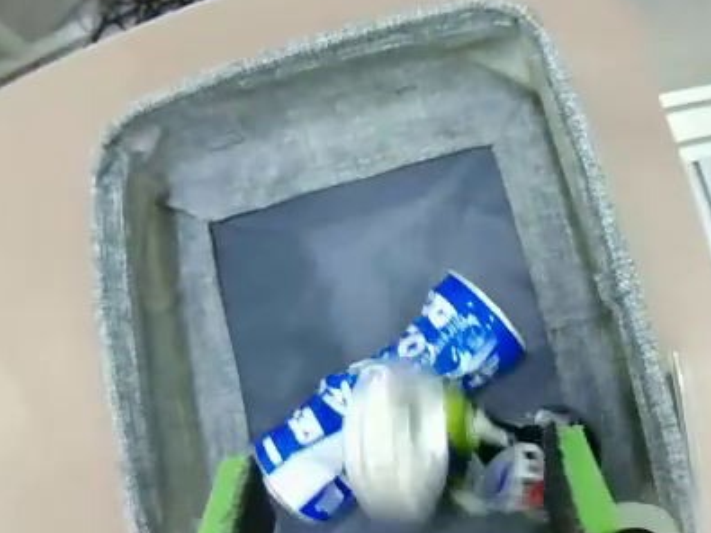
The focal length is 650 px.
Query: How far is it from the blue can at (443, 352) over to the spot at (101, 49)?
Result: Best guess: 32.3 centimeters.
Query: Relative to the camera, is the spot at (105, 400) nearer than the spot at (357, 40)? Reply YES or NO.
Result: NO
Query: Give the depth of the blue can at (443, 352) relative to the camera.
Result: It's roughly 27.8 centimeters from the lens.
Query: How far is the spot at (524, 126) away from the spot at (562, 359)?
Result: That's roughly 12.1 centimeters.
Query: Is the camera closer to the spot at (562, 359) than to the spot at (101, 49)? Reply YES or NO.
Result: YES
